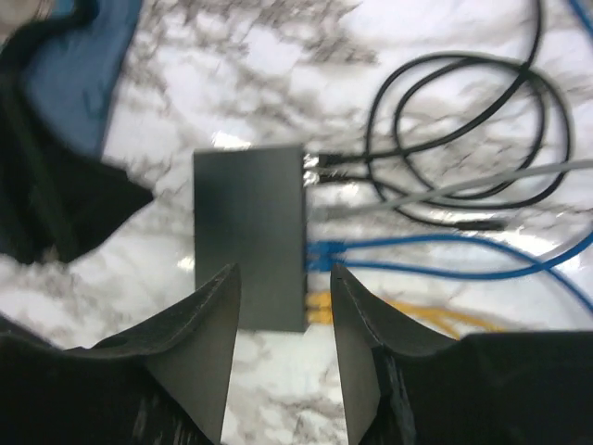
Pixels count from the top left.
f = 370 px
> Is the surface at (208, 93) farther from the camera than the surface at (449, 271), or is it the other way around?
the surface at (208, 93)
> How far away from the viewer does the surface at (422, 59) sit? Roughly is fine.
about 304mm
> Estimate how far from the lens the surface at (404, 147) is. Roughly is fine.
about 308mm
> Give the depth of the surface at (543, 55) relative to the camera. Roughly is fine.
about 287mm
